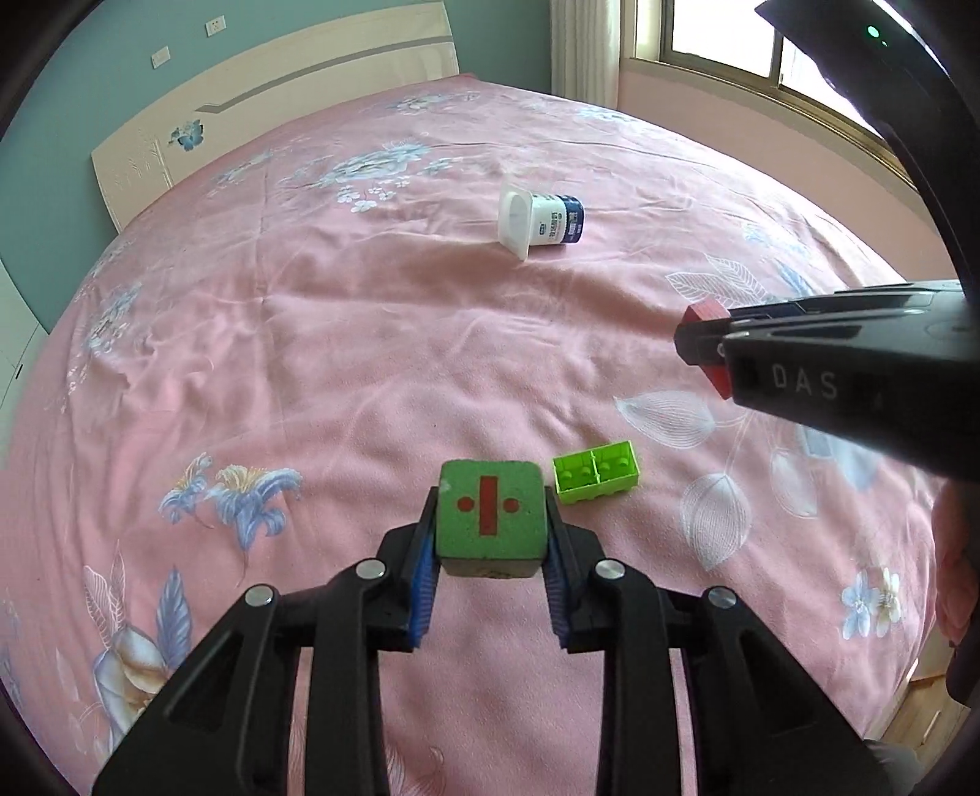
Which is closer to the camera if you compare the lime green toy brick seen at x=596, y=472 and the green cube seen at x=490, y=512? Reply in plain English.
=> The green cube is the nearer one.
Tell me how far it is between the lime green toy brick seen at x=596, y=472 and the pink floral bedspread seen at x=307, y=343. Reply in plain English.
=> roughly 25 cm
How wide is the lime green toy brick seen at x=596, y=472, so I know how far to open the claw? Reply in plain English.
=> Best guess: 3 cm.
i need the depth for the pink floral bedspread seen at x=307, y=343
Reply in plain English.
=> I'd estimate 28 cm.
